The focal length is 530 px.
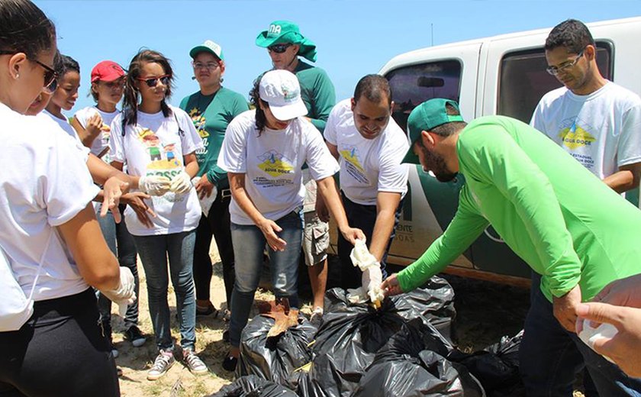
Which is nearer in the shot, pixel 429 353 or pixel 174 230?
pixel 429 353

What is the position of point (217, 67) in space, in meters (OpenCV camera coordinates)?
(-0.78, -0.99, 4.02)

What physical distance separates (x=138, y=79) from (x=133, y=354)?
1.96m

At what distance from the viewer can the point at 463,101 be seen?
11.7ft

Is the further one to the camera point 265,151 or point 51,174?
point 265,151

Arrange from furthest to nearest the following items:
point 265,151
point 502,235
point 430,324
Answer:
point 265,151
point 430,324
point 502,235

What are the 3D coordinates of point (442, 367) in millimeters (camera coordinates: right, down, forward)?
(475, 660, 2078)

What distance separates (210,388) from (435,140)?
6.94 ft

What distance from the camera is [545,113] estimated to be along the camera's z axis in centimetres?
295

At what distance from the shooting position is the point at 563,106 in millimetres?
2859

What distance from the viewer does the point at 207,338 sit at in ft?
13.0

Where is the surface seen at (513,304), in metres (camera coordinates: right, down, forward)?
(1.61, 0.88, 4.43)

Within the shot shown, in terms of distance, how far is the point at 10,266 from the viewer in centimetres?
144

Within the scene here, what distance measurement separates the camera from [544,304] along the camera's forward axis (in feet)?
7.11

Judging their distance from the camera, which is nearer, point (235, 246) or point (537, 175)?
point (537, 175)

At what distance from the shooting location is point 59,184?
4.64ft

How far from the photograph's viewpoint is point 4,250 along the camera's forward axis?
1.44m

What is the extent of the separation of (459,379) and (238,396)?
937 mm

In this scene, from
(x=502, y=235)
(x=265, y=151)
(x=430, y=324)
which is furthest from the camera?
(x=265, y=151)

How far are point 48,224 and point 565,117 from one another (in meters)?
2.52

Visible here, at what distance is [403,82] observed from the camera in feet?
13.3

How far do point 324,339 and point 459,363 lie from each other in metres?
0.63

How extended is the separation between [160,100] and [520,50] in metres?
2.31
